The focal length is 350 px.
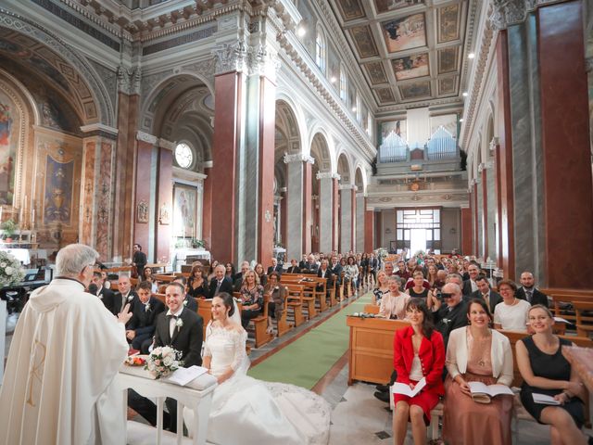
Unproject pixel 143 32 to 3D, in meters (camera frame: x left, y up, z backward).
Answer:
(4.92, 6.08, -11.30)

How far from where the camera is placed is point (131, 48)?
11477 mm

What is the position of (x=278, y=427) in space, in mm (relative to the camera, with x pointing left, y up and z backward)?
(143, -1629, -2795)

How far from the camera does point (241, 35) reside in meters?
9.80

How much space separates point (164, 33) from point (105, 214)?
19.6ft

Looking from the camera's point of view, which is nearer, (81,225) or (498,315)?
(498,315)

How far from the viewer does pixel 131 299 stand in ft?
15.5

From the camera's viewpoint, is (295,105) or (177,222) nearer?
(295,105)

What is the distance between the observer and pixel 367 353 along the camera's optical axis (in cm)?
435

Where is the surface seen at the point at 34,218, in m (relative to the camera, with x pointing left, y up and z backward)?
(7.93, 0.13, -10.67)

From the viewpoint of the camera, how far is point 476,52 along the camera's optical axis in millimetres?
13906

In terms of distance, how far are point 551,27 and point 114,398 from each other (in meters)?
10.3

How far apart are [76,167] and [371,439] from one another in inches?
485

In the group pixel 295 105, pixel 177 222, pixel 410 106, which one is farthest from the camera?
pixel 410 106

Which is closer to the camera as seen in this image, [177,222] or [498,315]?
[498,315]

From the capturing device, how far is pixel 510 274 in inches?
321

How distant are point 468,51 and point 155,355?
2077 centimetres

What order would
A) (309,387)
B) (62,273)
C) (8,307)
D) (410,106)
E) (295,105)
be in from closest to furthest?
(62,273) < (309,387) < (8,307) < (295,105) < (410,106)

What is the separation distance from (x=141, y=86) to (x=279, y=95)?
14.9 ft

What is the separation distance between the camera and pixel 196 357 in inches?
124

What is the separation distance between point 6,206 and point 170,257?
4.99 m

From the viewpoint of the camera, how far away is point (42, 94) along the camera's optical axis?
1090 centimetres

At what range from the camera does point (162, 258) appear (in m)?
12.3
